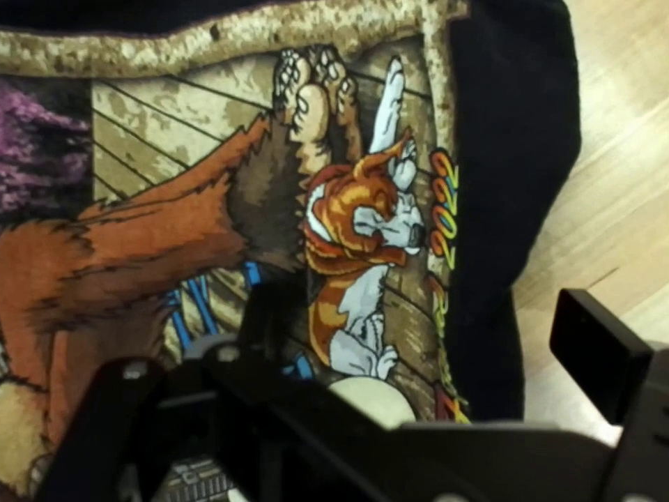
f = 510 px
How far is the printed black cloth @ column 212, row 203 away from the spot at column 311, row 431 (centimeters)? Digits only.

10

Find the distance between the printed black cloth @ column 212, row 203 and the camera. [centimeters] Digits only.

17

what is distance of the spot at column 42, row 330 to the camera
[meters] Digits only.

0.16

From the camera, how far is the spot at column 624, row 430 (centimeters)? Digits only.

9

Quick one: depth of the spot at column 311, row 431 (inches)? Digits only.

3

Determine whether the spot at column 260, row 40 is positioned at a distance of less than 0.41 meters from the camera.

Yes.

